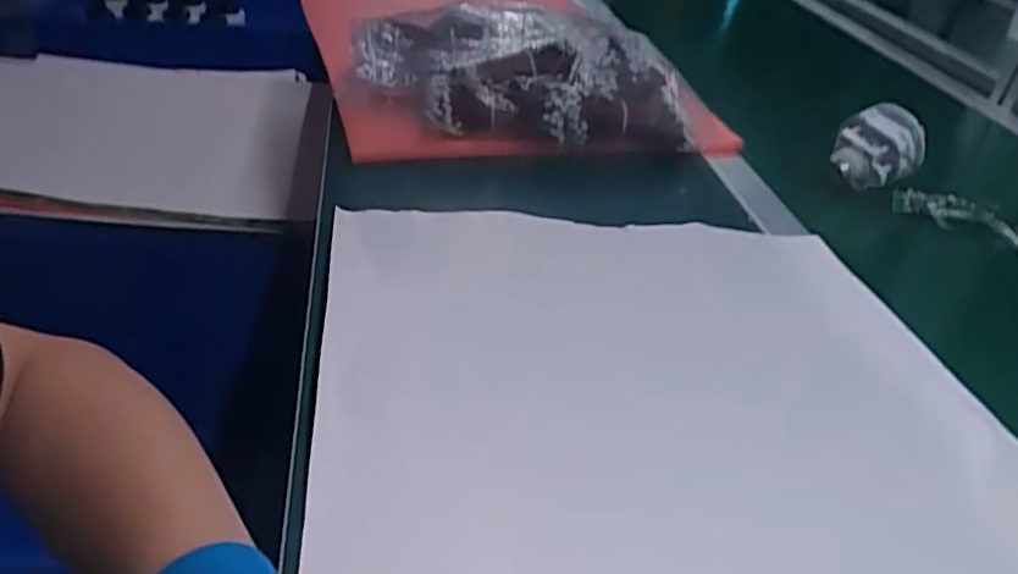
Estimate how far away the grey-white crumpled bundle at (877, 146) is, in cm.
69.8
